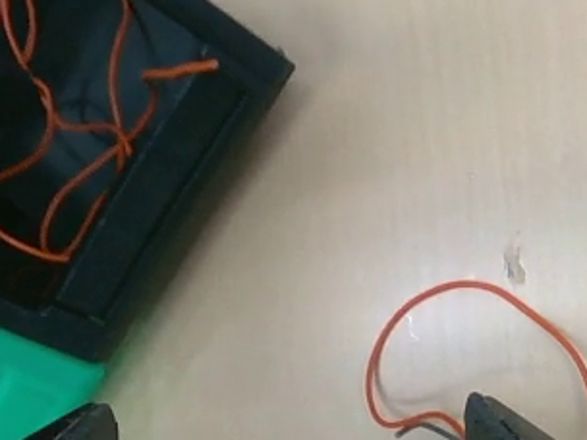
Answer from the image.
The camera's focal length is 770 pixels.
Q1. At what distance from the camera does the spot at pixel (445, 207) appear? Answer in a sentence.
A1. The z-distance from the camera to the spot at pixel (445, 207) is 9.5 inches.

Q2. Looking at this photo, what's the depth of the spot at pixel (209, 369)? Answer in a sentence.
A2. From the lens, the spot at pixel (209, 369) is about 10.7 inches away.

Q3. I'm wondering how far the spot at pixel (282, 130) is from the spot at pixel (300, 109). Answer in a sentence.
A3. As the crow flies, the spot at pixel (300, 109) to the spot at pixel (282, 130) is 0.4 inches.

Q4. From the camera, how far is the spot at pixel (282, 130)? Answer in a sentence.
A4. Seen from the camera, the spot at pixel (282, 130) lies at a depth of 10.7 inches.

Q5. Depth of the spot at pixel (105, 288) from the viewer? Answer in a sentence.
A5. The image puts the spot at pixel (105, 288) at a depth of 10.4 inches.

